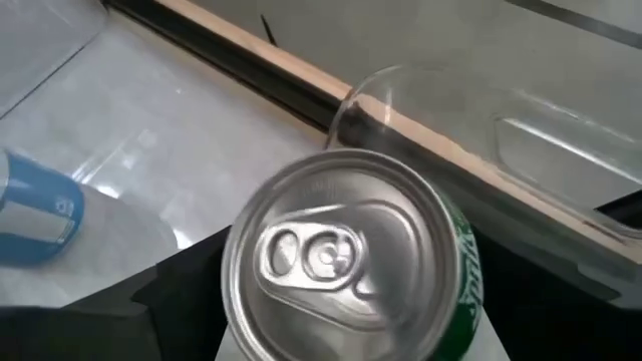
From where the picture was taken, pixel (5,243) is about 18.1 cm away.
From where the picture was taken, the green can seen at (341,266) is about 7.5 cm away.
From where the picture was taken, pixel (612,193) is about 21.3 cm away.
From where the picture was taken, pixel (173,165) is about 23.5 cm away.
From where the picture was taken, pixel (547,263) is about 7.4 cm away.
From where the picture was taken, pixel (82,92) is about 26.8 cm away.
